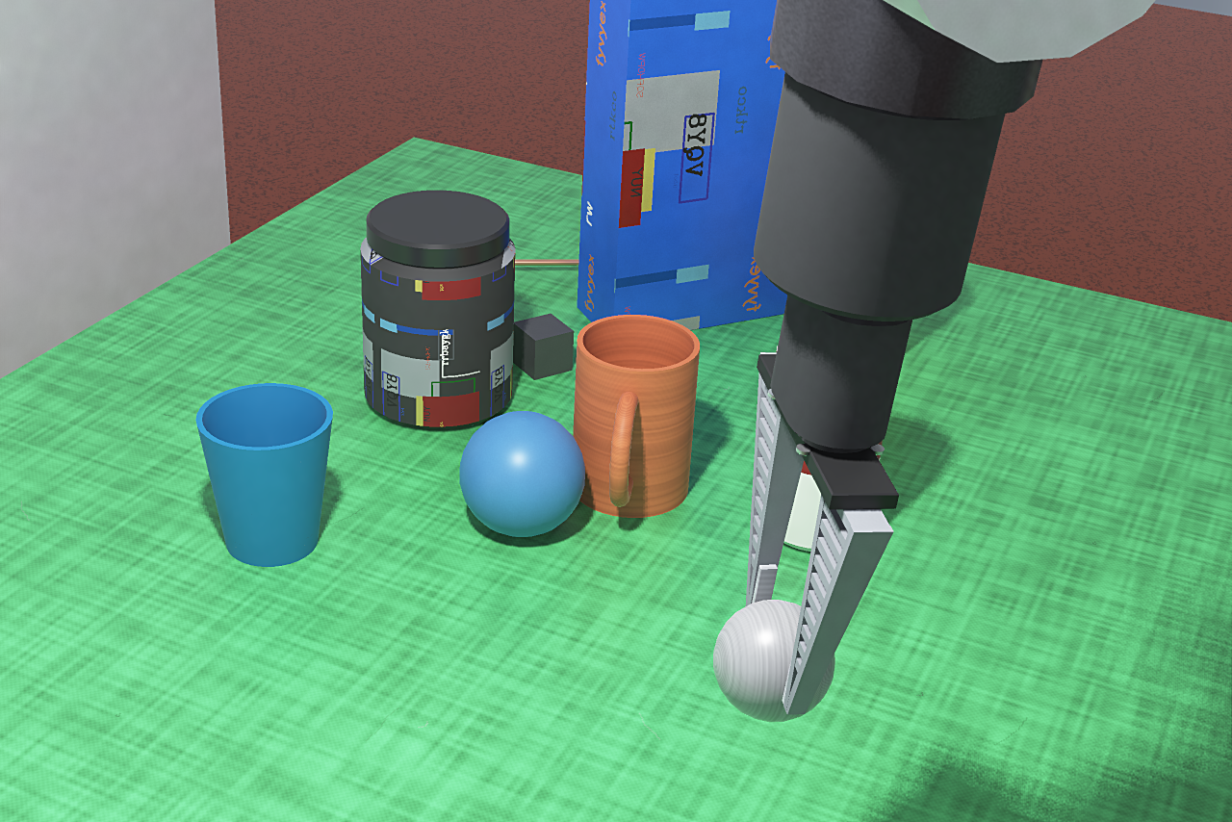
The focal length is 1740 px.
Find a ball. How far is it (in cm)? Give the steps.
Position in the image: (761, 659)
Opposite edges: (756, 603), (759, 719)
Apparent span = sqrt((759 - 756)**2 + (719 - 603)**2) = 116 px
Real span ~ 4.0 cm
Distance from the camera = focal length * real span / apparent span = 1740 * 4.0 / 116 = 60.0 cm
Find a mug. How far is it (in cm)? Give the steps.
Position in the image: (635, 413)
Opposite edges: (630, 517), (639, 315)
Apparent span = sqrt((639 - 630)**2 + (517 - 315)**2) = 202 px
Real span ~ 11.2 cm
Distance from the camera = focal length * real span / apparent span = 1740 * 11.2 / 202 = 96.5 cm
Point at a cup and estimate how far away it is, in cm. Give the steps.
Position in the image: (268, 479)
Opposite edges: (256, 384), (299, 559)
Apparent span = sqrt((299 - 256)**2 + (559 - 384)**2) = 180 px
Real span ~ 9.4 cm
Distance from the camera = focal length * real span / apparent span = 1740 * 9.4 / 180 = 90.9 cm
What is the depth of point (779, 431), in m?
0.590
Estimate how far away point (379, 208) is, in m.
1.001
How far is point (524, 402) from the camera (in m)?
1.055
